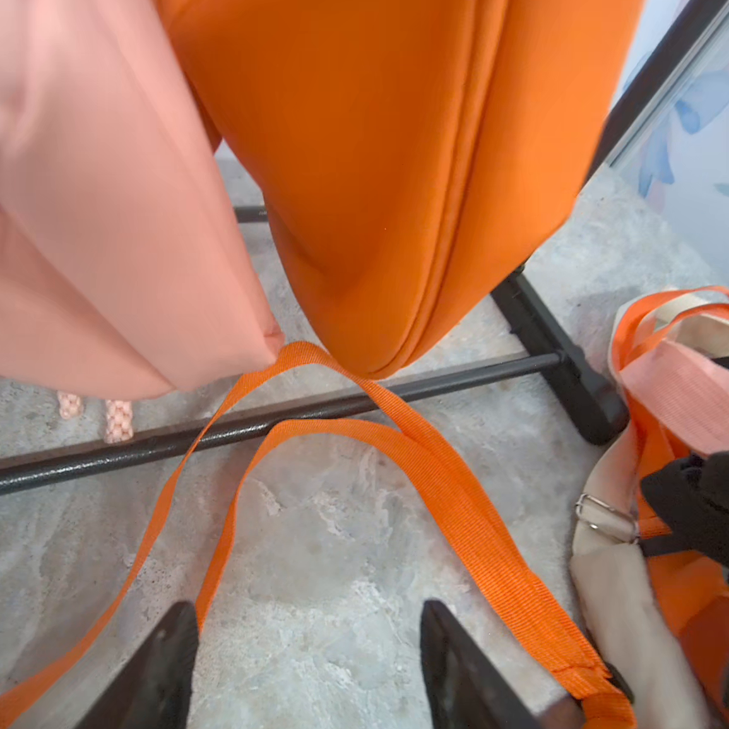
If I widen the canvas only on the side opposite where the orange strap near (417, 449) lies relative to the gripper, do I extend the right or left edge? left
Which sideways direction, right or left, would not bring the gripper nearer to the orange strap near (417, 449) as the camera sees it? left
